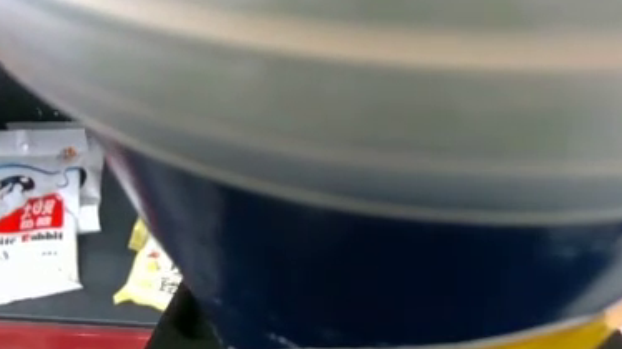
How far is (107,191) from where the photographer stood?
2.308 ft

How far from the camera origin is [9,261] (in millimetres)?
605

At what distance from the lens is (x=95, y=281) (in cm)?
62.4

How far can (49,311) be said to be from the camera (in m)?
0.598

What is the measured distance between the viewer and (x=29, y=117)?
0.753 meters
